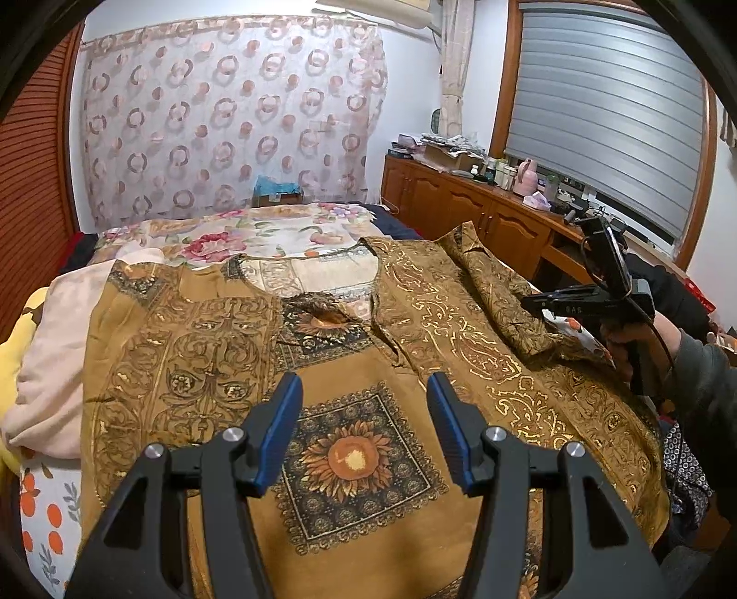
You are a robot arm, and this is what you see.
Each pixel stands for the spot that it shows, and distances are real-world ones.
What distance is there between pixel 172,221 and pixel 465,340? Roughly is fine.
136 cm
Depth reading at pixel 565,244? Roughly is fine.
107 cm
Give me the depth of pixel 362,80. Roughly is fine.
160 cm
